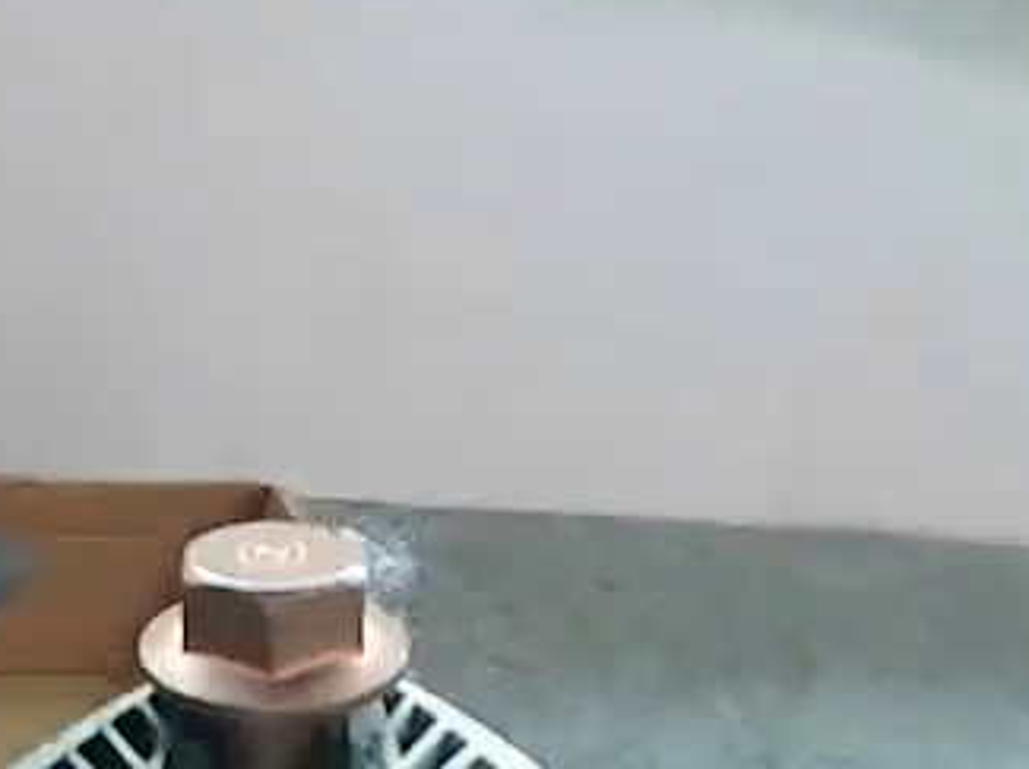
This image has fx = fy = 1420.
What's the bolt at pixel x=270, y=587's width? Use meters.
About 0.015 m across.
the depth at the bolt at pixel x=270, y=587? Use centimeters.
Approximately 11.2 cm.
